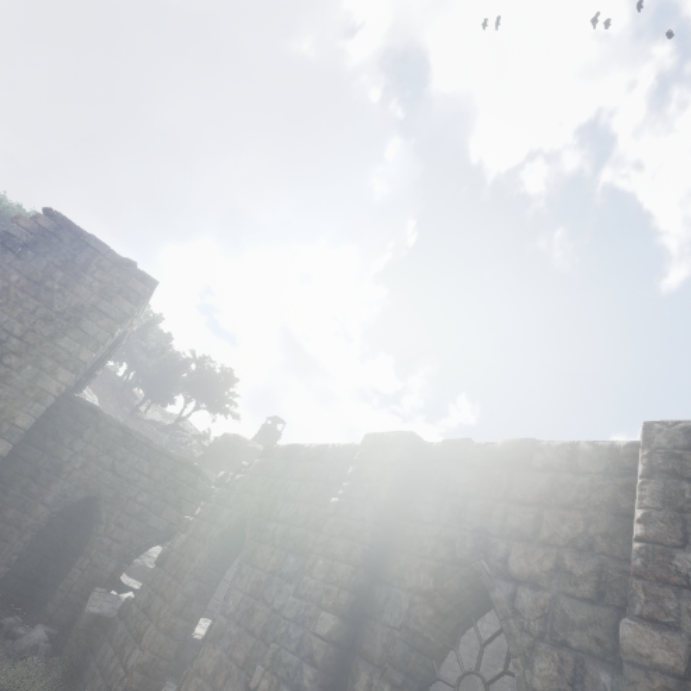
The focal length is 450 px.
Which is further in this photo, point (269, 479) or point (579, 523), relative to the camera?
point (269, 479)

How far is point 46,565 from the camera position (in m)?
16.5

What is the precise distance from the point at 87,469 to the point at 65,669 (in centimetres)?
549

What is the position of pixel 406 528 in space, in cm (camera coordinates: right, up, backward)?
(96, -284, -706)

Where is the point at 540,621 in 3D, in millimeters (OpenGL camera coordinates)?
(2096, -2955, -4843)

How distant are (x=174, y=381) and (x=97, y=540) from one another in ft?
174

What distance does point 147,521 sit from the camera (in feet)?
51.0

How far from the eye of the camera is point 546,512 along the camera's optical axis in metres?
5.54

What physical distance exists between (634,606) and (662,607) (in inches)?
8.8

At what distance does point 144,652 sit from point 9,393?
8382 mm

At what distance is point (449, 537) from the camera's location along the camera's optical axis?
6353 mm

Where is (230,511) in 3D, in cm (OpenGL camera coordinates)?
(-292, -422, -1166)

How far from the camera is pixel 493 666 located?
24.1 meters

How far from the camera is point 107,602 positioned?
13125 millimetres

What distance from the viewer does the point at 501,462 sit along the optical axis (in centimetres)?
647

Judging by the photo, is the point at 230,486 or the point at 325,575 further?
the point at 230,486

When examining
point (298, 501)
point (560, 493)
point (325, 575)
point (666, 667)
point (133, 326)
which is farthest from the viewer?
point (133, 326)

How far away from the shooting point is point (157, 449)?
1620cm

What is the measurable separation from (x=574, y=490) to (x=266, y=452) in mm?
8499

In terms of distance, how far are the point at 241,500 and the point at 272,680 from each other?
17.4ft

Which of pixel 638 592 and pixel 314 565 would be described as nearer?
pixel 638 592

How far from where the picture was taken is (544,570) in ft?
16.8

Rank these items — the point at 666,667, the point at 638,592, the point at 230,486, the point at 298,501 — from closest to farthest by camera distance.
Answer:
1. the point at 666,667
2. the point at 638,592
3. the point at 298,501
4. the point at 230,486
